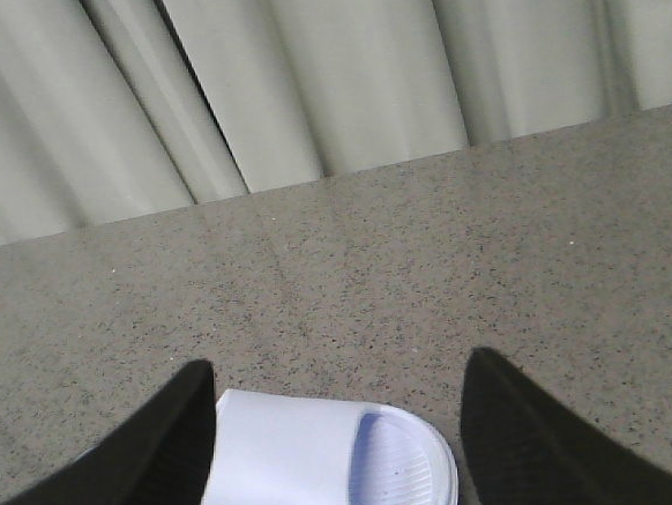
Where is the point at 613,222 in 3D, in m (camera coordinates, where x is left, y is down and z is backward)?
(-0.211, -0.023, -0.430)

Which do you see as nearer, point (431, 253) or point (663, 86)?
point (431, 253)

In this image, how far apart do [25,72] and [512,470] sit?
0.736 metres

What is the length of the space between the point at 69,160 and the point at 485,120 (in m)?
0.510

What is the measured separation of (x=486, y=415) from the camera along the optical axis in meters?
0.100

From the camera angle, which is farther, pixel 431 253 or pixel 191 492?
pixel 431 253

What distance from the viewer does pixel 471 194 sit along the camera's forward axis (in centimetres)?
52.3

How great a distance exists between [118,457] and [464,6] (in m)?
0.554

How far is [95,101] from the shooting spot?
25.29 inches

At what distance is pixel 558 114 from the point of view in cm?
57.5

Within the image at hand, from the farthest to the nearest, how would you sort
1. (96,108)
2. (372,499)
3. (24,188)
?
(24,188)
(96,108)
(372,499)

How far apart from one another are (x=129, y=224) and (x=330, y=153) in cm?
26.9

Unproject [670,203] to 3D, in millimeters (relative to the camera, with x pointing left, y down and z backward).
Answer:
(-252, -37, -428)

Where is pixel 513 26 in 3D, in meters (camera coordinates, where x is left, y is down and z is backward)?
(-0.167, -0.214, -0.532)

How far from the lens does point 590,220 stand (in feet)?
1.445

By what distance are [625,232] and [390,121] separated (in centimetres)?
27.6

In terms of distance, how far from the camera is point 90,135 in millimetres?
678

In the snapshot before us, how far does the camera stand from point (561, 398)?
0.320m

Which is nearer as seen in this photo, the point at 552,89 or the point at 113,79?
the point at 552,89

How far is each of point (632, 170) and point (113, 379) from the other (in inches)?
18.16

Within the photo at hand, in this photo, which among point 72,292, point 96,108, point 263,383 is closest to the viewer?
point 263,383

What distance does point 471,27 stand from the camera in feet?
1.810

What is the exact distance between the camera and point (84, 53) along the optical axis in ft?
2.013
